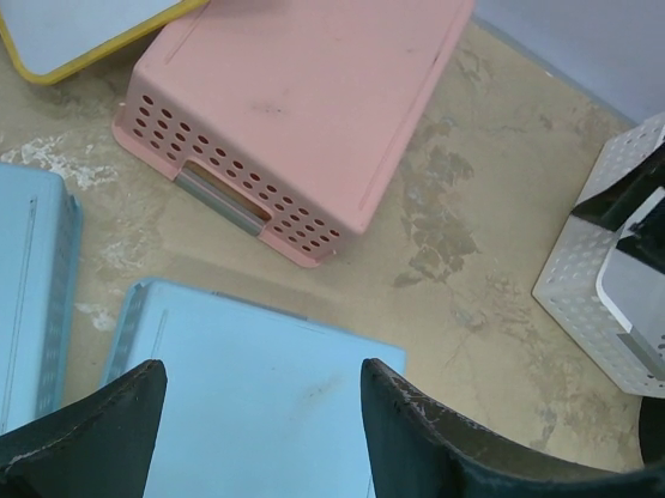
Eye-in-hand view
1. Robot, is the blue basket at (259, 480) under 0.3 meters from your finger tips? Write 1 for yes and 0 for no.
1
